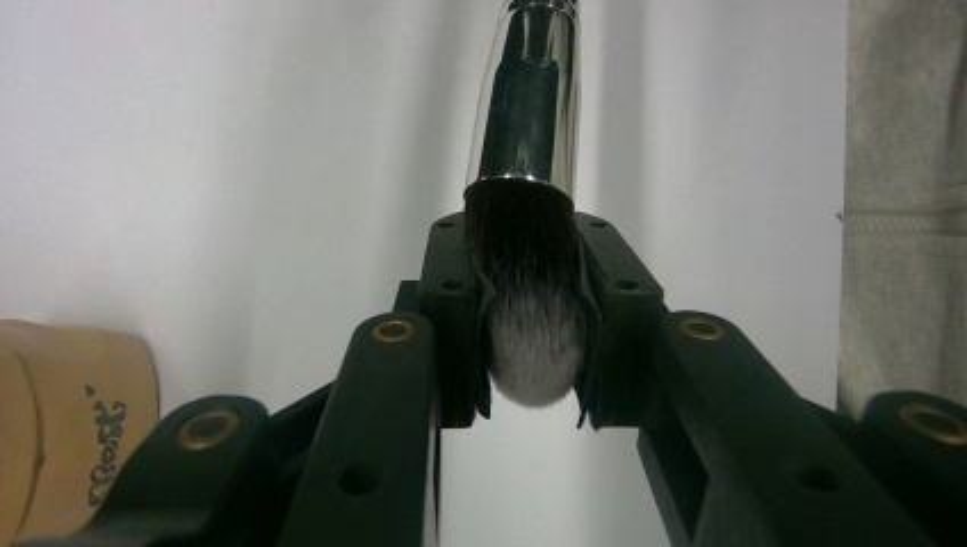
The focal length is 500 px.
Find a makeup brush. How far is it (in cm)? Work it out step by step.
Pixel: (518, 206)
Edges: (465, 205), (570, 202)
Apparent span = √((570 − 465)² + (205 − 202)²) = 105 px
Actual span ≈ 2.0 cm
Depth = focal length × actual span ÷ apparent span = 500 × 2.0 ÷ 105 = 9.5 cm
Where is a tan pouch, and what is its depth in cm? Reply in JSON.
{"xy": [78, 381], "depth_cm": 15.4}
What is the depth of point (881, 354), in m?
0.229
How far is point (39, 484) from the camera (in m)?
0.137
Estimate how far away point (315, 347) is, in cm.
19.7
